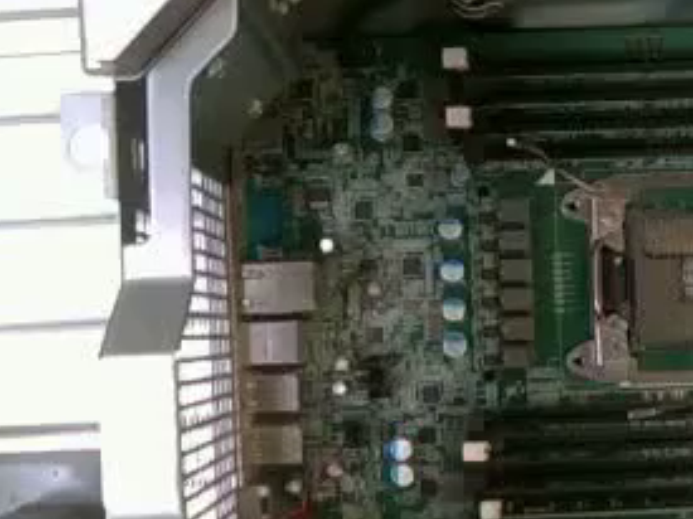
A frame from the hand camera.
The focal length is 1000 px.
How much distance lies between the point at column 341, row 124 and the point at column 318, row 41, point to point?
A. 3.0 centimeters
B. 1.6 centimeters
A. 3.0 centimeters
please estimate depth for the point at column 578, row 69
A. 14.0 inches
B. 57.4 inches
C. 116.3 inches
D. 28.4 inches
A. 14.0 inches
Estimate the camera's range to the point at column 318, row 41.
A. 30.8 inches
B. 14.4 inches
B. 14.4 inches
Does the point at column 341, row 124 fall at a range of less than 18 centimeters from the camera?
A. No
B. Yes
A. No
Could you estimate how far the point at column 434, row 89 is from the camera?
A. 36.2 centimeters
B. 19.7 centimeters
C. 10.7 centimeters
A. 36.2 centimeters
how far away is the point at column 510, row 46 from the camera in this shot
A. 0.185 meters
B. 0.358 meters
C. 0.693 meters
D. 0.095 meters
B. 0.358 meters
